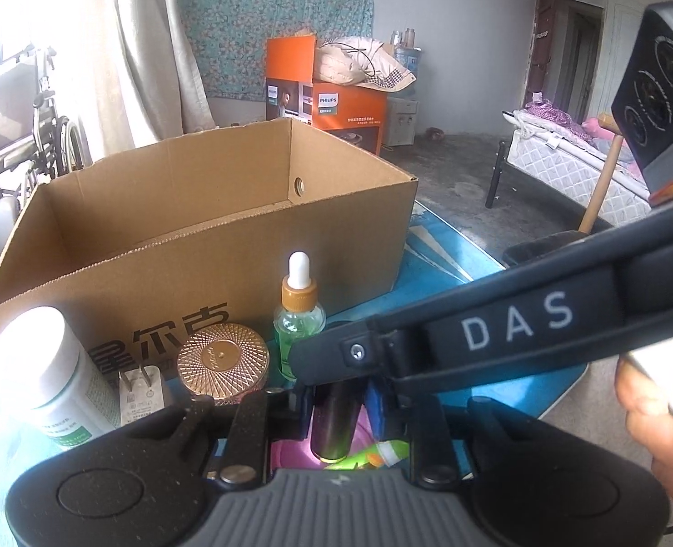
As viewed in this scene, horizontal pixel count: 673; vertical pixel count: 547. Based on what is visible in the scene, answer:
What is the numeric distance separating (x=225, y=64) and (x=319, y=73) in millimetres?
754

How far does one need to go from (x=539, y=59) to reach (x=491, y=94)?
79.6 cm

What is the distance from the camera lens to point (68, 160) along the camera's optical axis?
108.8 centimetres

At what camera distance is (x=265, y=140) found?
1.290 ft

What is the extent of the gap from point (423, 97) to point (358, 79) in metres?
1.39

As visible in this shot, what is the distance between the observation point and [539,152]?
4.196 ft

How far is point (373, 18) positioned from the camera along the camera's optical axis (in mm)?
1859

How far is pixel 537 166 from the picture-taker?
4.341 ft

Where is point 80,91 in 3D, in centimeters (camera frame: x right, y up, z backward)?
(-95.5, 70.7, -86.4)

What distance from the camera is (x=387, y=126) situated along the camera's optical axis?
2185mm

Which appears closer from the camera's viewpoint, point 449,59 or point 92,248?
point 92,248

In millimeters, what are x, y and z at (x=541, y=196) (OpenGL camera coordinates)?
(1342, 530, -1912)

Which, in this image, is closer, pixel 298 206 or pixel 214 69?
pixel 298 206

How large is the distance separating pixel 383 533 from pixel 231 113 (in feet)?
7.00

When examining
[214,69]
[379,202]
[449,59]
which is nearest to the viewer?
[379,202]

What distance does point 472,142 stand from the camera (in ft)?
8.92

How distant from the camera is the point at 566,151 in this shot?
1156mm
